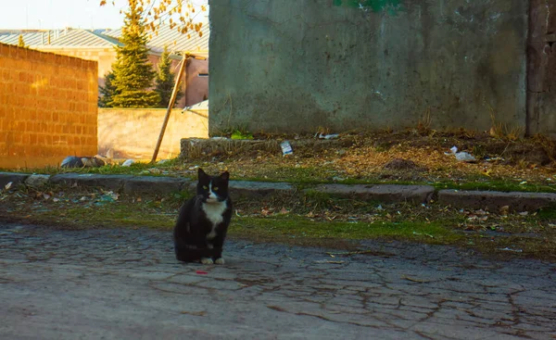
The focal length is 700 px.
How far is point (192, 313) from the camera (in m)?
3.193
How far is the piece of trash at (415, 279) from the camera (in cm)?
432.4
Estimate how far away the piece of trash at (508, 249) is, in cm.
539.1
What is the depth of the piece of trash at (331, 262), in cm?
491.6
